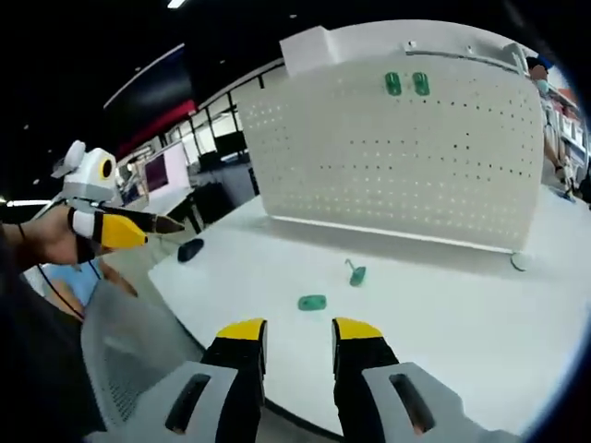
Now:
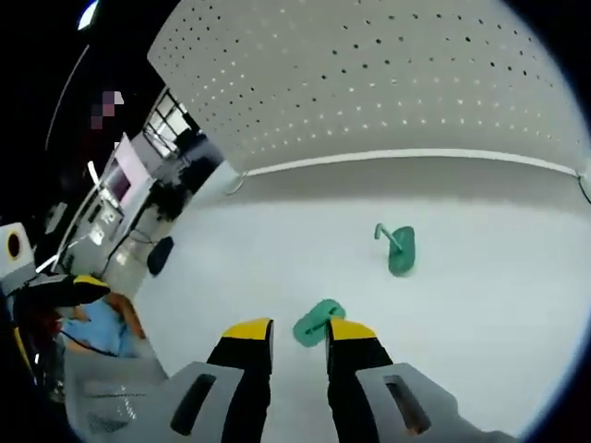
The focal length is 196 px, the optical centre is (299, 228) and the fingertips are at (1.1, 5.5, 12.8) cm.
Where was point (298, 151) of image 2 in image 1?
[314, 215]
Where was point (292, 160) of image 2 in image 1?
[307, 218]
